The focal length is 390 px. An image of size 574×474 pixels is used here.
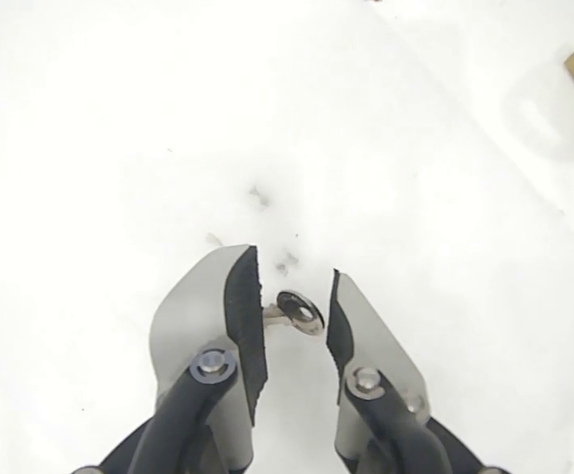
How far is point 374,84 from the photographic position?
151 millimetres

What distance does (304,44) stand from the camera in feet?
0.498

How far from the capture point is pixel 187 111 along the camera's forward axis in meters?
0.153

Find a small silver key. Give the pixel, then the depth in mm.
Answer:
(299, 312), 141 mm

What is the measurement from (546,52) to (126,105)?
0.531 ft

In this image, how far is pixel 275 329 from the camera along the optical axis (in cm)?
14.7

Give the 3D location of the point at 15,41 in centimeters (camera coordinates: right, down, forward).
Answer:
(-10.5, -7.6, 15.8)

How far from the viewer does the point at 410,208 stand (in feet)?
0.486

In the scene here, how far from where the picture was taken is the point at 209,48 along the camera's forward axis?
153mm

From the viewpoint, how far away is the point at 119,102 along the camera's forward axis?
0.155 metres

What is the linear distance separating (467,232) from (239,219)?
0.289ft

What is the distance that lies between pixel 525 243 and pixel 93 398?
18.4cm

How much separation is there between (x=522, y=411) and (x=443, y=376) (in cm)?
3.7

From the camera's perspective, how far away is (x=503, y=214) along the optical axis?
0.480ft

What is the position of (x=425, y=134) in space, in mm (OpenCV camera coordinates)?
(52, -39, 149)
